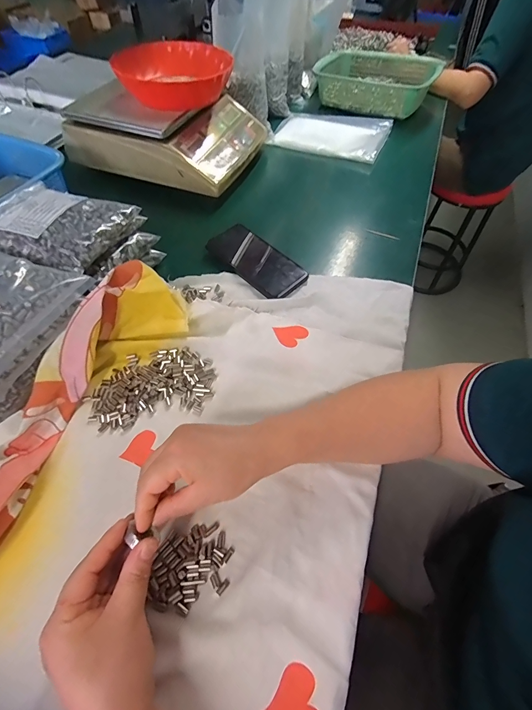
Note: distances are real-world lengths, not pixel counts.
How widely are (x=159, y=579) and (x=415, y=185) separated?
0.810 meters

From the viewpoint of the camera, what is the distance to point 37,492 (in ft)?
1.064

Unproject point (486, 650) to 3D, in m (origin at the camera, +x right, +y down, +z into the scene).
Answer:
(0.158, 0.212, 0.226)

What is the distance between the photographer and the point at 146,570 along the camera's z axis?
0.778 feet

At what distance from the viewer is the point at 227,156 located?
0.629 meters

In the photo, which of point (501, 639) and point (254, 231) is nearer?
point (501, 639)

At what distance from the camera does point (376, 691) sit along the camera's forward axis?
33.7cm

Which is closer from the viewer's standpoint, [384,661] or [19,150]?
[384,661]

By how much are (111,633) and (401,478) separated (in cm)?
36.2

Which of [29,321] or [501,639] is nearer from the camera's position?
[501,639]

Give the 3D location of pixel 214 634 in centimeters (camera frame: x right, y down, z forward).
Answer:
(-4.1, 22.5, 25.6)

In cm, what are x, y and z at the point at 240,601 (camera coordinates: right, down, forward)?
(-2.2, 20.9, 27.0)

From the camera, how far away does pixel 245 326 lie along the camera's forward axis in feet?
1.441

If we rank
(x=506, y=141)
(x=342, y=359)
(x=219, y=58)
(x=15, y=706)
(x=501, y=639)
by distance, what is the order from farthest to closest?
(x=506, y=141) > (x=219, y=58) > (x=342, y=359) > (x=15, y=706) > (x=501, y=639)

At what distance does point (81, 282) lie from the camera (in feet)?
1.229

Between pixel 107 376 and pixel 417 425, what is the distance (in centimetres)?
35.3

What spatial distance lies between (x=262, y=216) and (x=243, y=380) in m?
0.474

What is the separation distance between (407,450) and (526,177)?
1.377m

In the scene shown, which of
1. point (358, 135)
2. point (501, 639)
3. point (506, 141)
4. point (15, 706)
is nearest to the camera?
point (501, 639)

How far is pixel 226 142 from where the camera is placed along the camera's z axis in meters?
0.642

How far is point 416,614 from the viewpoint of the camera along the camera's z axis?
16.50 inches

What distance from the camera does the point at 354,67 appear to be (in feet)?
3.031

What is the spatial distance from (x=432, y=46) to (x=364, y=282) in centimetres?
129.0
